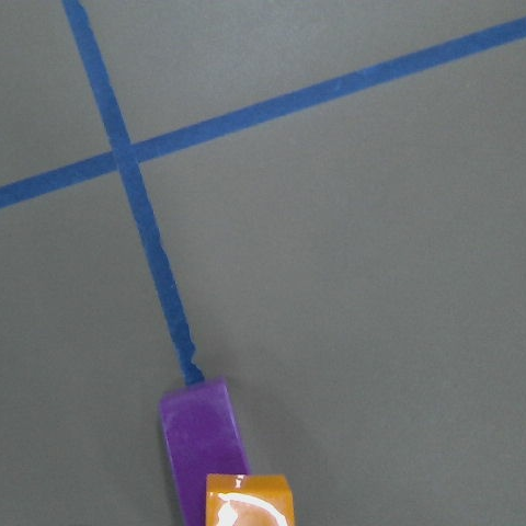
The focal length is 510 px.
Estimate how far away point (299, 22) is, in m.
0.251
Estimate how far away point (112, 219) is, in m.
0.247
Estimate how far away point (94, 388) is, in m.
0.241
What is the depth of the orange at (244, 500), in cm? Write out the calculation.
Physical size ≈ 3.2 cm
Opposite edges: (206, 500), (293, 500)
Size in the image = 293 - 206 = 87 px
Depth = focal length * physical size / size in the image = 510 * 3.2 / 87 = 18.8 cm
